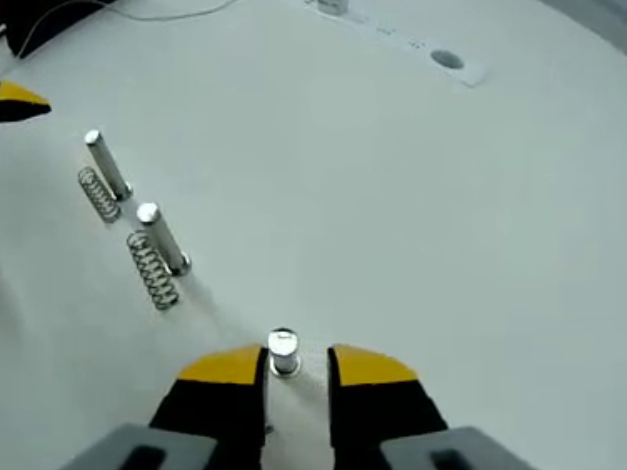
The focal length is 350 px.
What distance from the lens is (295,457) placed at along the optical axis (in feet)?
0.502

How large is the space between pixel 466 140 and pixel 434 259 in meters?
0.125

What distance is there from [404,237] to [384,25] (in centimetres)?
30.9

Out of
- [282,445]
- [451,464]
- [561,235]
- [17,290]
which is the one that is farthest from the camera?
[561,235]

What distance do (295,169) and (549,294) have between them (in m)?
0.204

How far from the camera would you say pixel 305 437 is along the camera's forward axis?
0.159m

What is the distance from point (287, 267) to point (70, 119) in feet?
0.849

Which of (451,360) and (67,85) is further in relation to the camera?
(67,85)

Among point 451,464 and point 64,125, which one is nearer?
point 451,464

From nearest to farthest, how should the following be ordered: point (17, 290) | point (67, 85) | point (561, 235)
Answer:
1. point (17, 290)
2. point (561, 235)
3. point (67, 85)

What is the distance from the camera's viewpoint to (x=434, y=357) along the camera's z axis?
0.184 metres

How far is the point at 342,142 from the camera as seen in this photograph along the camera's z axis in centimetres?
26.6

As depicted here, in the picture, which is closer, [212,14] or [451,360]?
[451,360]

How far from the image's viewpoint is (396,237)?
22.4 centimetres

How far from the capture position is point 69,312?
0.589 ft

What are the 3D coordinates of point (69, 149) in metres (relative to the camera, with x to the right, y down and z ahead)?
(-0.214, -0.068, 0.248)

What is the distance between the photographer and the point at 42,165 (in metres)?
0.237

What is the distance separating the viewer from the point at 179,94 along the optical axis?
0.290 meters

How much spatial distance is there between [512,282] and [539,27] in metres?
0.554

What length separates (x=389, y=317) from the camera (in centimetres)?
19.6

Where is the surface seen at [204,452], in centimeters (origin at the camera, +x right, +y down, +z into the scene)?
(-2.2, 4.7, 6.1)

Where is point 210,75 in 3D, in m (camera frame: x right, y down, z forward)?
(-0.100, -0.152, 0.306)

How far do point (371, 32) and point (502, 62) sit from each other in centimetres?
17.7
